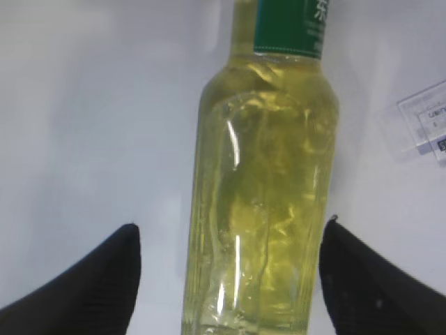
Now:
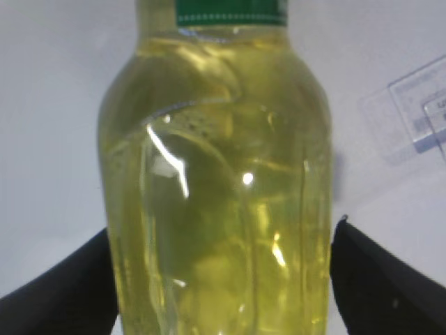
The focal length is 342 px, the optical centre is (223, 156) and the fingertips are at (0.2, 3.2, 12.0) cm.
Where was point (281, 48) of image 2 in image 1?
[314, 71]
